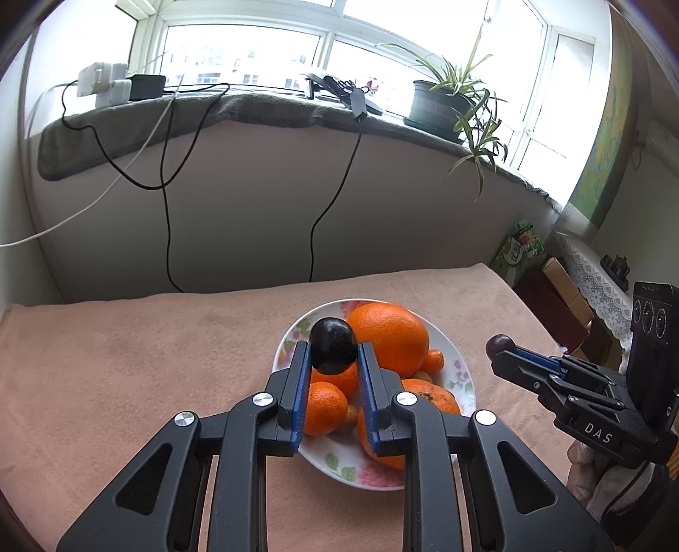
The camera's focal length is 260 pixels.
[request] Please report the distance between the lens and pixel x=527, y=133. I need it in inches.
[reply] Around 53.6 inches.
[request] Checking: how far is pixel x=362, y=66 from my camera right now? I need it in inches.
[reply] The depth is 34.5 inches.
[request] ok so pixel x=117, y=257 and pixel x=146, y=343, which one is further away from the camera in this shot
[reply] It would be pixel x=117, y=257.
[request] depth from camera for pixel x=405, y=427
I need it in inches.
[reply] It's 2.7 inches away.
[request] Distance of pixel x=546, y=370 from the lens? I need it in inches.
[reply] Close to 4.9 inches.
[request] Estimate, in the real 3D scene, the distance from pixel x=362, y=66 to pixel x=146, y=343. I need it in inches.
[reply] About 50.4 inches, straight-line.
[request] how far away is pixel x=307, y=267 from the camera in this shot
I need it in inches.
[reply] Looks like 18.7 inches.
